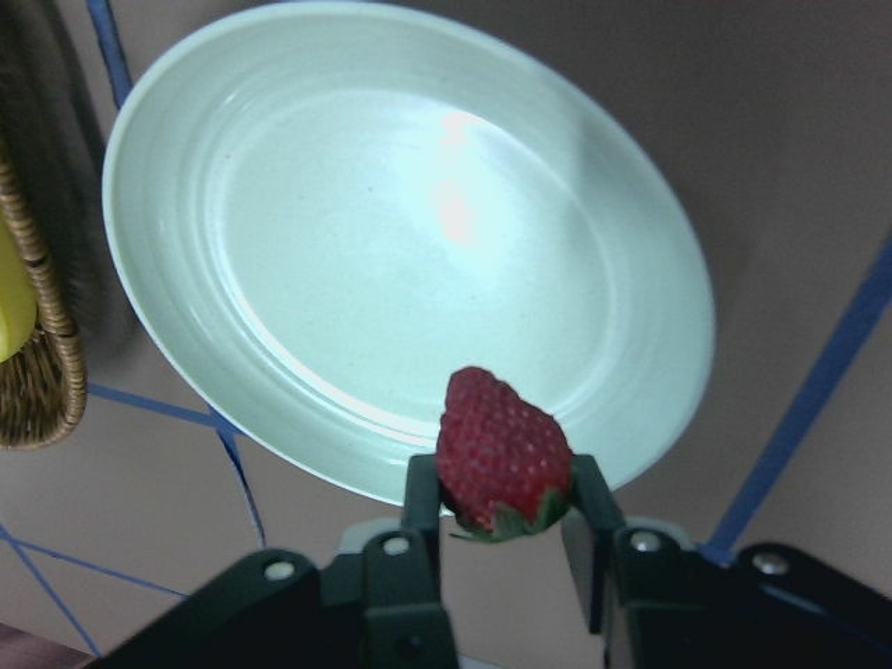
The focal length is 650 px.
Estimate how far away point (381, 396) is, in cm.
26.2
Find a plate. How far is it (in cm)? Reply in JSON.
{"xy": [349, 251], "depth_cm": 22.0}
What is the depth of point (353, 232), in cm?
21.5
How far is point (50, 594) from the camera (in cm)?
56.1
